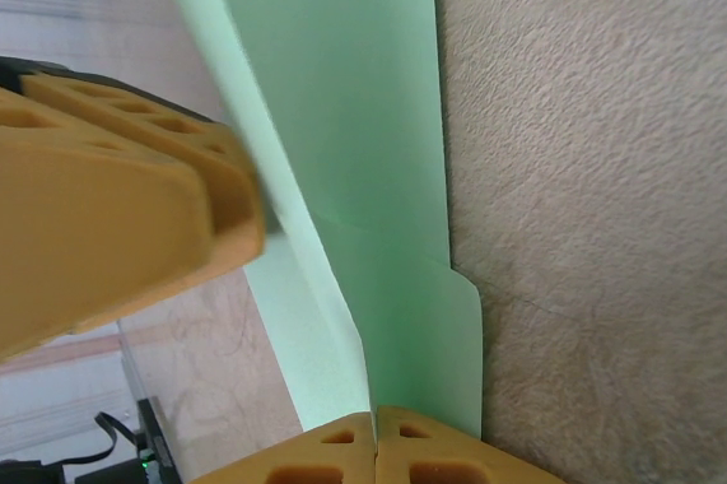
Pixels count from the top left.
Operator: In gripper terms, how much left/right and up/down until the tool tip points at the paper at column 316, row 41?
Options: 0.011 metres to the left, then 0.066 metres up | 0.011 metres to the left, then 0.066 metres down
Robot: 0.011 metres to the left, then 0.066 metres up
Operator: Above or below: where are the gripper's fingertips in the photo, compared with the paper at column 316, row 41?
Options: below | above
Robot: below
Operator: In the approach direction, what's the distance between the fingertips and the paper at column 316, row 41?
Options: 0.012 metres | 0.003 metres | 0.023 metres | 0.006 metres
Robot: 0.023 metres
